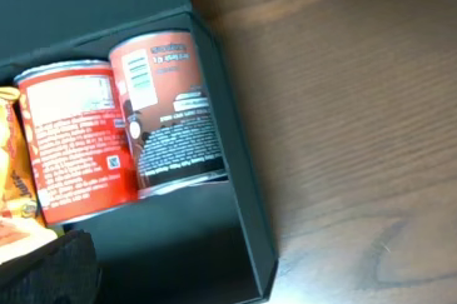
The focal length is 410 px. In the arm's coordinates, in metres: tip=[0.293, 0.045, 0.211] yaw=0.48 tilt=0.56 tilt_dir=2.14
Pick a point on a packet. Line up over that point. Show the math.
Packet: pixel (3, 229)
Spot straight below the gripper: (304, 191)
Error right in the picture ≈ -0.186 m
Error up in the picture ≈ -0.021 m
Picture right, in the arm's axes = (cos(yaw), sin(yaw)) = (cos(0.48), sin(0.48)) = (0.887, 0.462)
Picture up, in the arm's axes = (-sin(yaw), cos(yaw)) = (-0.462, 0.887)
Move = error right × picture right + error up × picture up = -0.186 × (0.887, 0.462) + (-0.021) × (-0.462, 0.887) = (-0.155, -0.105) m
Goal = tip + move = (0.293, 0.045) + (-0.155, -0.105) = (0.138, -0.060) m
Distance to move = √((-0.155)² + (-0.105)²) = 0.187 m
Lined up to begin with (within 0.02 m)? 0.187 ≥ 0.02, so no
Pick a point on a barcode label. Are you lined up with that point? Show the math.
Barcode label: pixel (135, 60)
Spot straight below the gripper: (304, 191)
Error right in the picture ≈ -0.107 m
Error up in the picture ≈ 0.086 m
Picture right, in the arm's axes = (cos(yaw), sin(yaw)) = (cos(0.48), sin(0.48)) = (0.887, 0.462)
Picture up, in the arm's axes = (-sin(yaw), cos(yaw)) = (-0.462, 0.887)
Move = error right × picture right + error up × picture up = -0.107 × (0.887, 0.462) + 0.086 × (-0.462, 0.887) = (-0.135, 0.027) m
Goal = tip + move = (0.293, 0.045) + (-0.135, 0.027) = (0.158, 0.072) m
Distance to move = √((-0.135)² + 0.027²) = 0.138 m
Lined up (within 0.02 m)? 0.138 ≥ 0.02, so no
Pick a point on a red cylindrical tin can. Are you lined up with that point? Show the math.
Red cylindrical tin can: pixel (83, 167)
Spot straight below the gripper: (304, 191)
Error right in the picture ≈ -0.140 m
Error up in the picture ≈ 0.019 m
Picture right, in the arm's axes = (cos(yaw), sin(yaw)) = (cos(0.48), sin(0.48)) = (0.887, 0.462)
Picture up, in the arm's axes = (-sin(yaw), cos(yaw)) = (-0.462, 0.887)
Move = error right × picture right + error up × picture up = -0.140 × (0.887, 0.462) + 0.019 × (-0.462, 0.887) = (-0.133, -0.048) m
Goal = tip + move = (0.293, 0.045) + (-0.133, -0.048) = (0.160, -0.003) m
Distance to move = √((-0.133)² + (-0.048)²) = 0.141 m
Lined up (within 0.02 m)? 0.141 ≥ 0.02, so no
